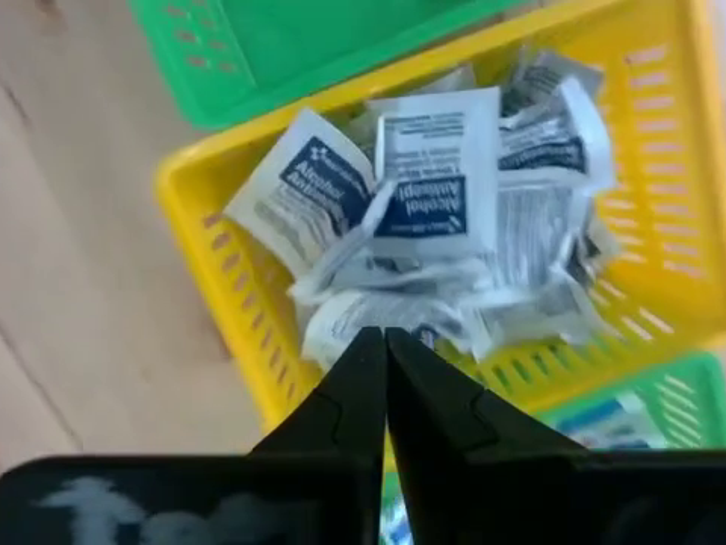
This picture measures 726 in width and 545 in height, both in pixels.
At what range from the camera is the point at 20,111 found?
178 millimetres

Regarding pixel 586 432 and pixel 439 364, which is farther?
pixel 586 432

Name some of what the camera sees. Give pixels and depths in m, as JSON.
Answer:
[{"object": "yellow basket", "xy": [217, 259], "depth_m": 0.150}]

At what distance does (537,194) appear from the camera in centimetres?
14.5

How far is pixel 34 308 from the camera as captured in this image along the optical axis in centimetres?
19.7

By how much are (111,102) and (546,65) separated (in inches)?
5.98

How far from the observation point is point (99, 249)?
7.61 inches

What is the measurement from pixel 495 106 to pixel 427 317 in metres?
0.07

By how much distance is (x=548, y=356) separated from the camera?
0.18 meters

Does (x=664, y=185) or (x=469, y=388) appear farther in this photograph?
(x=664, y=185)

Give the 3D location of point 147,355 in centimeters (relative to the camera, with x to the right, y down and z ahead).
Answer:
(-9.2, 3.5, 20.6)

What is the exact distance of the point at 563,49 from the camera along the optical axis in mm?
173

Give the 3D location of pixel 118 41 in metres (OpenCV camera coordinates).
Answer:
(-0.089, -0.084, 0.175)

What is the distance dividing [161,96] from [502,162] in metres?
0.13

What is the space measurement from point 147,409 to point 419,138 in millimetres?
166

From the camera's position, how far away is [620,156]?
0.18 meters

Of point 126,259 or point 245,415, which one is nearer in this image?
point 126,259

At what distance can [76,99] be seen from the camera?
0.18 m
